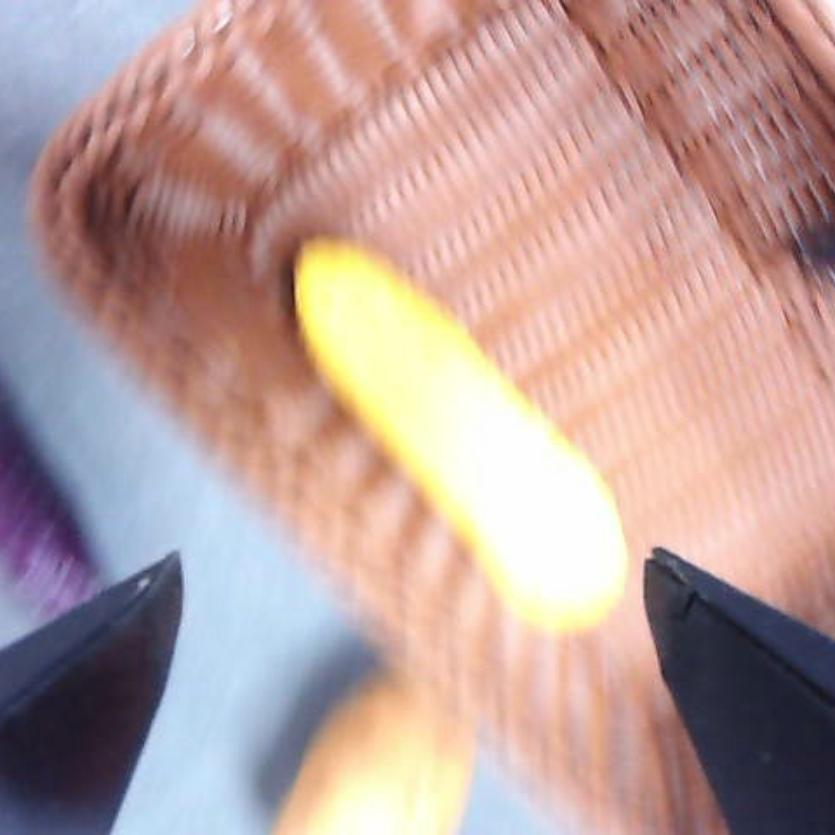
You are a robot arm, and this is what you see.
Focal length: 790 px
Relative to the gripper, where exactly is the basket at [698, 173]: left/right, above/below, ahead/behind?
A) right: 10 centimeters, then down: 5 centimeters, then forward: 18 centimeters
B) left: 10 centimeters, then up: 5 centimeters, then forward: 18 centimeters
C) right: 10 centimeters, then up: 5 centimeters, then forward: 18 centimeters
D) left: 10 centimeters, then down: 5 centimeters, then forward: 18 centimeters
C
